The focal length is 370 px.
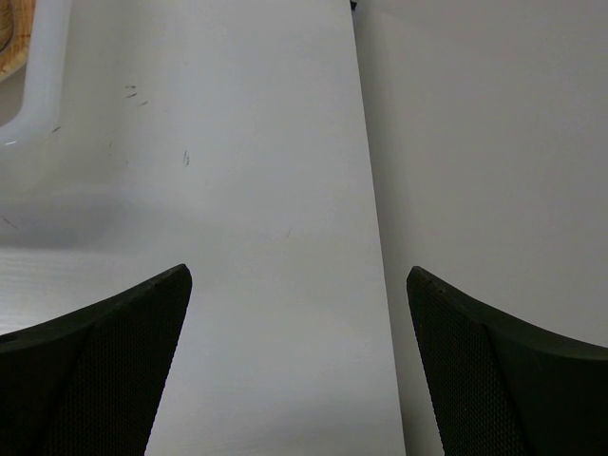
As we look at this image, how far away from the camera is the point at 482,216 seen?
353 millimetres

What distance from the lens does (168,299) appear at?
12.6 cm

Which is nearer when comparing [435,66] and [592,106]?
[592,106]

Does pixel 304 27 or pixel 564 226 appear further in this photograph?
pixel 304 27

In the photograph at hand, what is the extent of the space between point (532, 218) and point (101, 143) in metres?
0.40

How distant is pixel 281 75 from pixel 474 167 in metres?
0.28

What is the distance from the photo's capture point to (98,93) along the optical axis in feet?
1.24

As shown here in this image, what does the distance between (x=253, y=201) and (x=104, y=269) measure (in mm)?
156

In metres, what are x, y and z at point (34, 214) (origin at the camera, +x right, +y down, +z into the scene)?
(-0.236, -0.009, 0.314)

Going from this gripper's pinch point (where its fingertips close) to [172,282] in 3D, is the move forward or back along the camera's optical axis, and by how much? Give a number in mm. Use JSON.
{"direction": "back", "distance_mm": 19}

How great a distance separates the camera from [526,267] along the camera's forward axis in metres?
0.30

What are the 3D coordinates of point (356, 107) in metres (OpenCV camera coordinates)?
(0.063, -0.166, 0.527)

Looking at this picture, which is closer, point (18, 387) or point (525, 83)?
point (18, 387)

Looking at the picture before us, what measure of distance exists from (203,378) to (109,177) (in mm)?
206

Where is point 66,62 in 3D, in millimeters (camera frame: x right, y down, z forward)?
(-249, -166, 374)

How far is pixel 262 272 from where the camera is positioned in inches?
14.93

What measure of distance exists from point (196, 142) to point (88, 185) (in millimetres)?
115

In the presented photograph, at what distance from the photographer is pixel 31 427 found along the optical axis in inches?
2.66

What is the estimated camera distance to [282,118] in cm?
46.4

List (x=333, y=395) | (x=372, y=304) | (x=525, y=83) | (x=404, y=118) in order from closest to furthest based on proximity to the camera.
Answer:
(x=525, y=83) → (x=333, y=395) → (x=372, y=304) → (x=404, y=118)

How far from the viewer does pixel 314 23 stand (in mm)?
560

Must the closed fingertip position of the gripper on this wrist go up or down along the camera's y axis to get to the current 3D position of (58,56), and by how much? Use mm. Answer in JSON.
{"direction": "up", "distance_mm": 132}

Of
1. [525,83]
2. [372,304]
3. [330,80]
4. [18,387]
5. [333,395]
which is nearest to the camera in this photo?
[18,387]

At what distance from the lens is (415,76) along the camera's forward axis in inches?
18.63

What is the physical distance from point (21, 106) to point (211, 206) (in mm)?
182

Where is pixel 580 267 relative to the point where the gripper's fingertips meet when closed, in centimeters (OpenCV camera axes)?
(19.9, 1.1, 11.6)

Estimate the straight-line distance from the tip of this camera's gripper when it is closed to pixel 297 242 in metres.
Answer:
0.26
